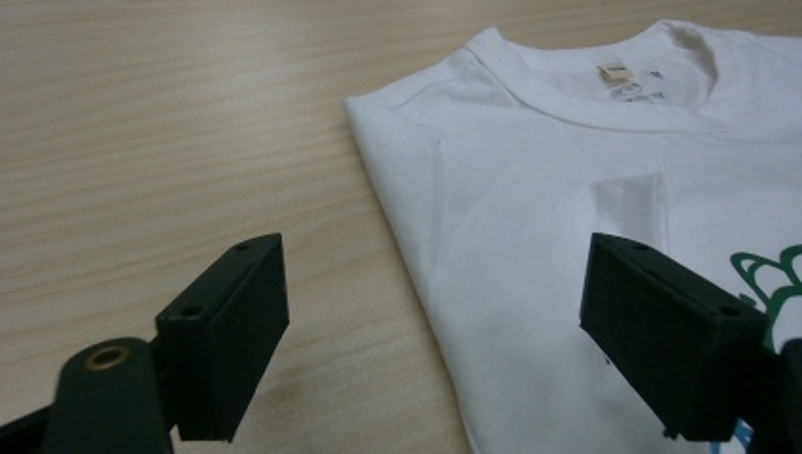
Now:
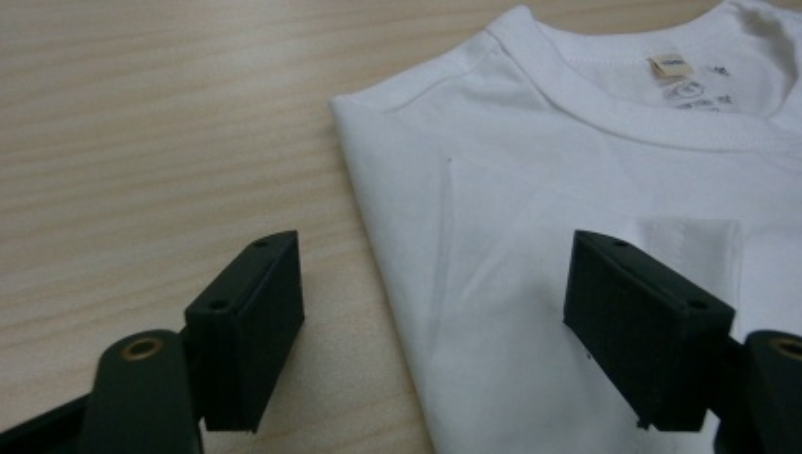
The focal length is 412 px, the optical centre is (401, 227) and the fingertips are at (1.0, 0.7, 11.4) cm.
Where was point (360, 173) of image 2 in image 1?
[370, 151]
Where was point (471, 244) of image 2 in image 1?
[459, 200]
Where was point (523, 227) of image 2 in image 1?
[499, 189]
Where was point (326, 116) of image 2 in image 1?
[339, 115]
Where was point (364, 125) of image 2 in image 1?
[372, 117]
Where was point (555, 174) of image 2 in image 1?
[524, 152]
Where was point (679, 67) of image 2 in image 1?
[622, 72]
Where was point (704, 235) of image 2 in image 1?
[637, 187]
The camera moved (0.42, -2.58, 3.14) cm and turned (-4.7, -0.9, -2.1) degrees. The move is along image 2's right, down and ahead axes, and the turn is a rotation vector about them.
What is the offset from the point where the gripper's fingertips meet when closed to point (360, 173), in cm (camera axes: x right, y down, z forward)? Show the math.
Match in image 1: (370, 151)
Lens distortion: small
Corrected for the turn = (370, 151) rotated by (4.7, 0.9, 2.1) degrees = (379, 115)
Disparity in y = 115 - 173 = -58 px
Pixels from centre = 115 - 227 = -112 px
Depth = (focal length × move down - pixels from centre × move ahead) / disparity = (412 × (-2.58) - (-112) × 3.14) / (-58) = (-1062.96 - (-351.68)) / (-58) = -711.28 / (-58) = 12.3 cm
Right of the camera = (x - centre x) × depth / focal length = (360 - 401) × 12.3 / 412 = -1.2 cm
Down from the camera = (y - centre y) × depth / focal length = (173 - 227) × 12.3 / 412 = -1.6 cm
Offset = (right, down, depth) - fingertips = (-1.2, -1.6, 12.3) - (1.0, 0.7, 11.4) = (-2.2, -2.3, 0.9) cm
Would the fingertips close on that exact spot? no
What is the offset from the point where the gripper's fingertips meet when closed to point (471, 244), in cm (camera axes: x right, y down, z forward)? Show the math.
Match in image 1: (459, 200)
Lens distortion: small
Corrected for the turn = (459, 200) rotated by (4.7, 0.9, 2.1) degrees = (468, 168)
Disparity in y = 168 - 244 = -76 px
Pixels from centre = 168 - 227 = -59 px
Depth = (focal length × move down - pixels from centre × move ahead) / disparity = (412 × (-2.58) - (-59) × 3.14) / (-76) = (-1062.96 - (-185.26)) / (-76) = -877.7 / (-76) = 11.5 cm
Right of the camera = (x - centre x) × depth / focal length = (471 - 401) × 11.5 / 412 = 2.0 cm
Down from the camera = (y - centre y) × depth / focal length = (244 - 227) × 11.5 / 412 = 0.5 cm
Offset = (right, down, depth) - fingertips = (2.0, 0.5, 11.5) - (1.0, 0.7, 11.4) = (1.0, -0.2, 0.1) cm
Would the fingertips close on that exact spot? yes
